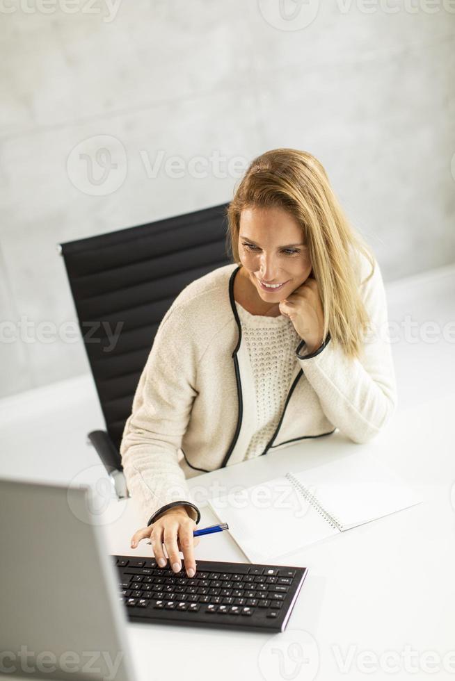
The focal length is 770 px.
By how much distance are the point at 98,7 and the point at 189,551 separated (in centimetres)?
233

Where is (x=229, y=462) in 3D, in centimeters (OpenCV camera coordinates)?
(0, 26, 164)

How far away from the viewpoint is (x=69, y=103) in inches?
116

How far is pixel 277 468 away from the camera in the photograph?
1506 mm

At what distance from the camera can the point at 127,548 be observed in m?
1.33

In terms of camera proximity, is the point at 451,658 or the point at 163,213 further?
the point at 163,213

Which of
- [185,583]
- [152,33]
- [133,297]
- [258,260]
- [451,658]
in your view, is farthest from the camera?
[152,33]

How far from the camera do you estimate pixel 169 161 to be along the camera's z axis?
124 inches

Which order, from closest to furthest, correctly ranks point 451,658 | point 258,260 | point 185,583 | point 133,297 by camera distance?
point 451,658 → point 185,583 → point 258,260 → point 133,297

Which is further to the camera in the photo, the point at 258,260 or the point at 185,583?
the point at 258,260

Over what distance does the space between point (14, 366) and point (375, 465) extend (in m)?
2.07

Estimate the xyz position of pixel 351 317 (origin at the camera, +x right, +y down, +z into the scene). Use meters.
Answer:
(0.25, -0.05, 1.54)

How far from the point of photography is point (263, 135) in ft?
10.6

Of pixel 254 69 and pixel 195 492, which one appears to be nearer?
pixel 195 492

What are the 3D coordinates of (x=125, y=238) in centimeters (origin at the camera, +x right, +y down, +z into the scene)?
(-26, -26, 194)

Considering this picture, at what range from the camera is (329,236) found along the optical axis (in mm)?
1463

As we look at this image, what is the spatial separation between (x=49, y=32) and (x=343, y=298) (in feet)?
6.32

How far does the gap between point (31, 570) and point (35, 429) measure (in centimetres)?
255

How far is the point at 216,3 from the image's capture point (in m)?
3.01

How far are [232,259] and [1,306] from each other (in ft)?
4.54

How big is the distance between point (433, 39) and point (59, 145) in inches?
66.9

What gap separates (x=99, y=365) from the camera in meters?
1.98

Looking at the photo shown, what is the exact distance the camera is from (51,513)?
713 millimetres
